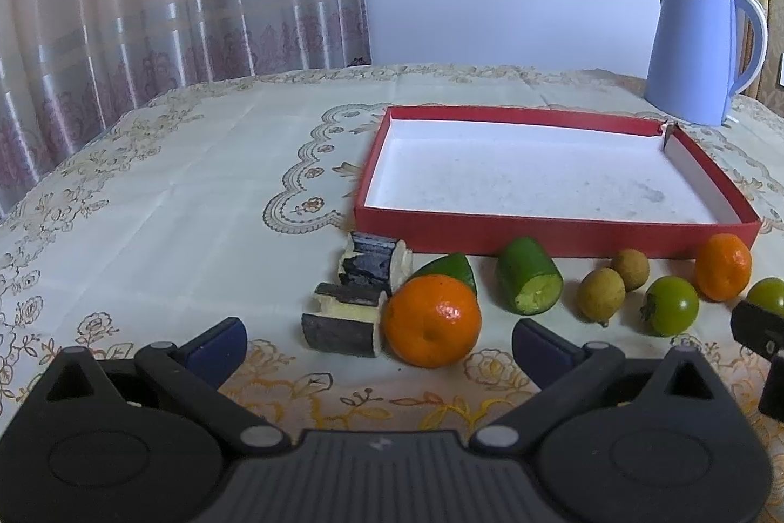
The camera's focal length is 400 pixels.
Query: Which side of the photo, bottom or top, should a crop start from so that the small orange at <432, 320> disappears before the blue kettle at <693, 81>?
[a] bottom
[b] top
Result: a
Query: Would the blue kettle at <693, 81> have to shift left in the image to move horizontally toward the small orange at <432, 320>?
[a] yes
[b] no
Result: a
Query: If the arm picks up the blue kettle at <693, 81> and sets it down on the small orange at <432, 320>, is its sideways motion in the image leftward?
[a] no
[b] yes
Result: b
Query: Viewing this photo on a small screen that starts at the top and scrolls down, which of the blue kettle at <693, 81> or the small orange at <432, 320> comes into view last?
[a] the blue kettle
[b] the small orange
Result: b
Query: If this photo were printed as a transparency, would the green fruit at <671, 306> appear on the right or left when viewed face-up?
[a] right
[b] left
Result: a
